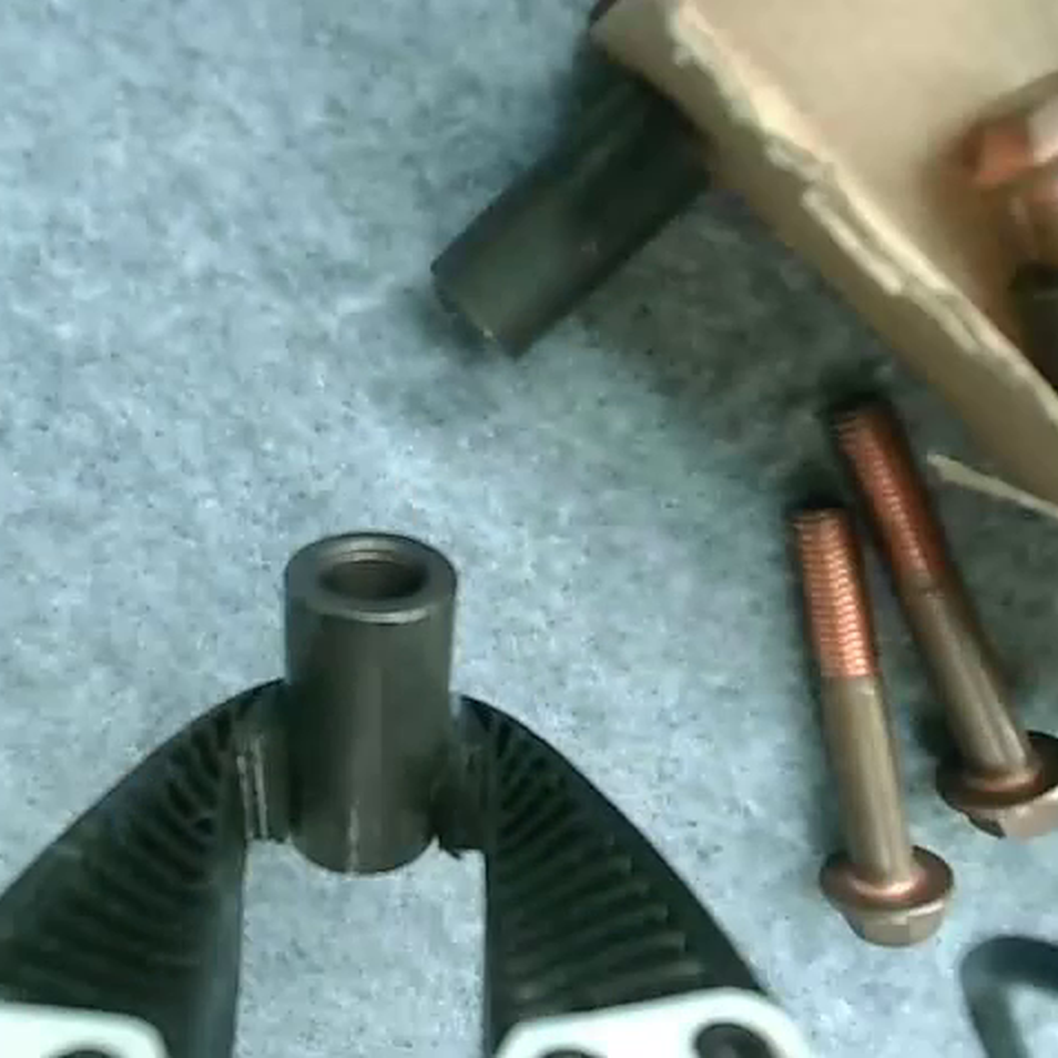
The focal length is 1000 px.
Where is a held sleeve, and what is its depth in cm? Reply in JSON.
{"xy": [369, 684], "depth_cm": 10.5}
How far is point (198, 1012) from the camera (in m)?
0.079
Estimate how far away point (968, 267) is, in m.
0.137
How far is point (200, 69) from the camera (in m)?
0.133
